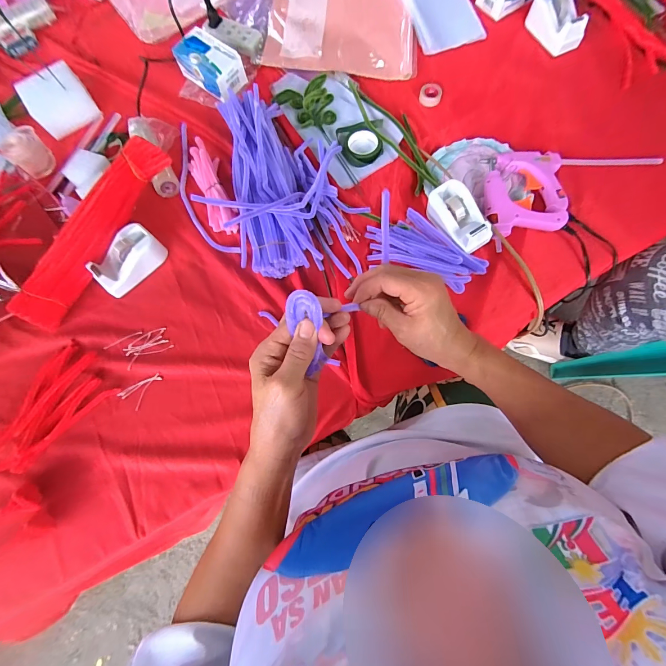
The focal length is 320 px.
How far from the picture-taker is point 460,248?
473 millimetres

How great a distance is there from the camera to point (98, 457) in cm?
43.0

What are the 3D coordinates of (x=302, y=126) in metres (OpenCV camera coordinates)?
(-0.051, -0.350, 0.547)

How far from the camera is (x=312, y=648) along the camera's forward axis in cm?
15.8

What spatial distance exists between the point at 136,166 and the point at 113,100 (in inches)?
10.39

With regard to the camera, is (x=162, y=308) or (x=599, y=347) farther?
(x=599, y=347)

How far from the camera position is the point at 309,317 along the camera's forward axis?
26.1 centimetres

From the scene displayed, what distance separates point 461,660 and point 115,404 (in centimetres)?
48.0

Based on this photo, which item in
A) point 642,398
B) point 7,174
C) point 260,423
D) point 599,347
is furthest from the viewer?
point 642,398

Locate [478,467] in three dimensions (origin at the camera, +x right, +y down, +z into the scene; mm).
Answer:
(103, 95, 228)

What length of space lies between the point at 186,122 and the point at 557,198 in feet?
2.048

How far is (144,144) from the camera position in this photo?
0.445 m

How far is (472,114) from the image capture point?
1.845 feet

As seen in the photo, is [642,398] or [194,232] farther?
[642,398]

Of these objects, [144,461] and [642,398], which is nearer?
[144,461]

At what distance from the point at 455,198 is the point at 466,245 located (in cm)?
7.0

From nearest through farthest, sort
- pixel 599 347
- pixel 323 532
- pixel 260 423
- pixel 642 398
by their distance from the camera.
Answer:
pixel 323 532
pixel 260 423
pixel 599 347
pixel 642 398

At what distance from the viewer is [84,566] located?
0.398 metres

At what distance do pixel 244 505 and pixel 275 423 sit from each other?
79 millimetres

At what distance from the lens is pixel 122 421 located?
44.4 centimetres

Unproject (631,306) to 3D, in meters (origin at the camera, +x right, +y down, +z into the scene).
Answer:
(0.485, -0.043, 0.526)

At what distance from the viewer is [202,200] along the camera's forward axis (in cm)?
42.8

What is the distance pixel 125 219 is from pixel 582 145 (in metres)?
0.738
